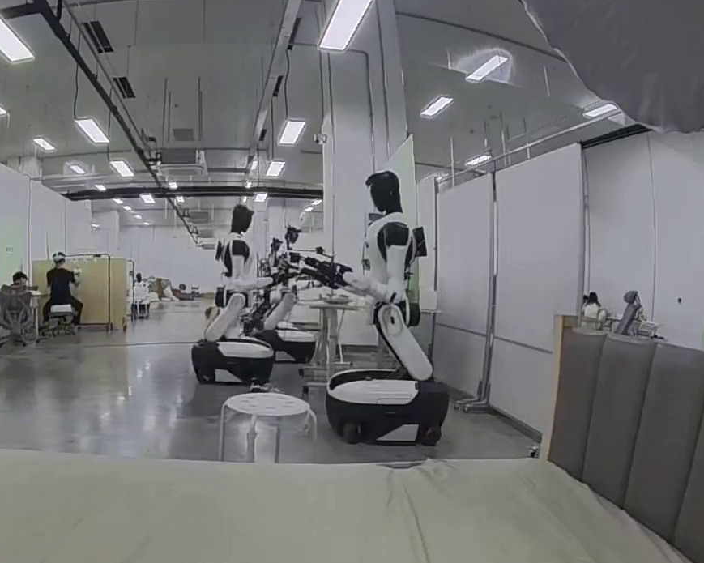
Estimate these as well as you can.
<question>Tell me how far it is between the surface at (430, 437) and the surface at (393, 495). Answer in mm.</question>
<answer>1825 millimetres</answer>
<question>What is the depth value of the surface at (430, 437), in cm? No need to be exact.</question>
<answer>262 centimetres</answer>
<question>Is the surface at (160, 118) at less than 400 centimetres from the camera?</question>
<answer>No</answer>
